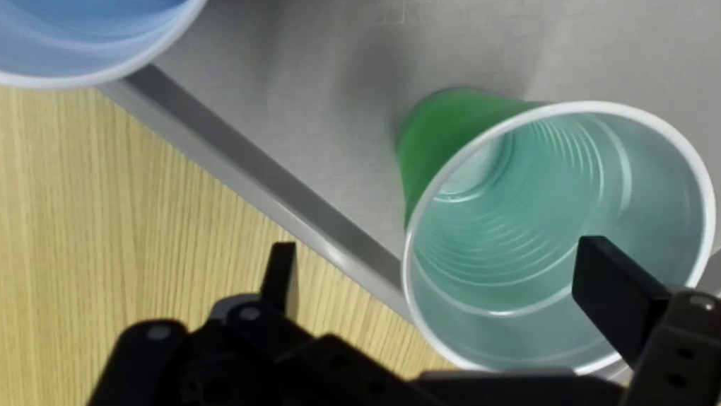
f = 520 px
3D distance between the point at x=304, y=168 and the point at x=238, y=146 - 1.4 in
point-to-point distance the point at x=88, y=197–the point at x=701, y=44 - 12.3 in
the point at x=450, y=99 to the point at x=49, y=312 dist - 9.6 in
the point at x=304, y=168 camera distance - 10.4 in
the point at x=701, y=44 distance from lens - 10.1 in
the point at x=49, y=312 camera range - 11.1 in
